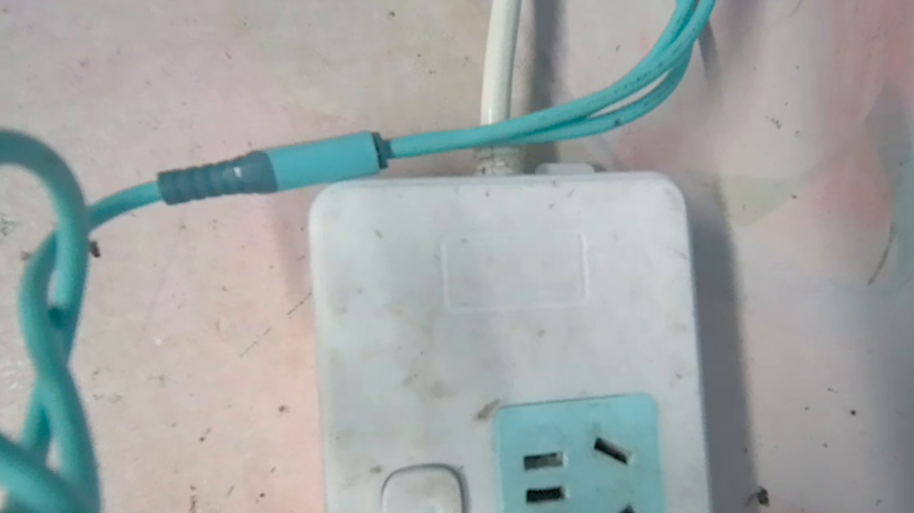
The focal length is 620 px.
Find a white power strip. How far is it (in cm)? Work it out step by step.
Location: (497, 294)
Edge pixels: (327, 501), (707, 479)
Size in pixels = √((707 − 327)² + (501 − 479)²) = 381 px
True size ≈ 7.4 cm
Distance = focal length × true size / size in pixels = 620 × 7.4 / 381 = 12.0 cm
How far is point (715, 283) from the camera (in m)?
0.16
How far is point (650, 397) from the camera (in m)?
0.12
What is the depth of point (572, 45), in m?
0.16
